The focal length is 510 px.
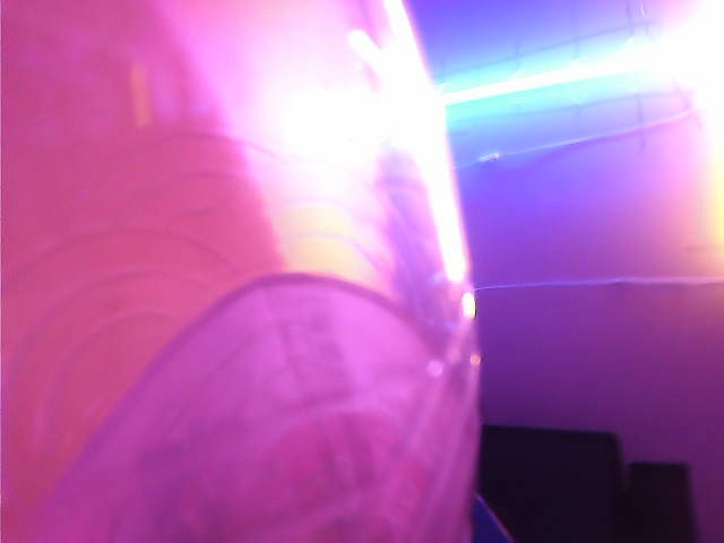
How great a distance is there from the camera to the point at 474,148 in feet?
5.443

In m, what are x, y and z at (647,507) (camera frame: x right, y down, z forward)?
(0.754, 0.642, 1.393)

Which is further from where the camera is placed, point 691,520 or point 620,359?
point 620,359

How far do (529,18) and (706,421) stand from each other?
51.03 inches

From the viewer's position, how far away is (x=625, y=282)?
1.562m

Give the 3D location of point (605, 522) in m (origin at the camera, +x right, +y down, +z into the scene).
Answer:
(0.635, 0.675, 1.383)

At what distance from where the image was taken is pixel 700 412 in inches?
59.74

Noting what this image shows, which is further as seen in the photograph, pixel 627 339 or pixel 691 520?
pixel 627 339

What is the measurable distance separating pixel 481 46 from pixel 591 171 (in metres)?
0.509

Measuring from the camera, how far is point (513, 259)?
166.6cm

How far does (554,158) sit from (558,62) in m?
0.278

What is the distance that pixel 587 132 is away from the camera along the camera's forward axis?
1540 mm

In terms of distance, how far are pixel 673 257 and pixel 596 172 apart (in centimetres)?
33.1

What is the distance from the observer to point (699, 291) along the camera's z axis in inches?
58.88

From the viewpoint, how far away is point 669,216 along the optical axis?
4.923ft

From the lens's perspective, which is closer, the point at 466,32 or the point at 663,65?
the point at 663,65

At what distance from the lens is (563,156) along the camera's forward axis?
1572 mm

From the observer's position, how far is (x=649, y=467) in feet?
4.562

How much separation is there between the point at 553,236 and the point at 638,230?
9.27 inches

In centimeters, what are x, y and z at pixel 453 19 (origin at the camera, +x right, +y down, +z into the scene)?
(26.4, -78.2, 161.5)

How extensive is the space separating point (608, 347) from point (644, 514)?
467 millimetres
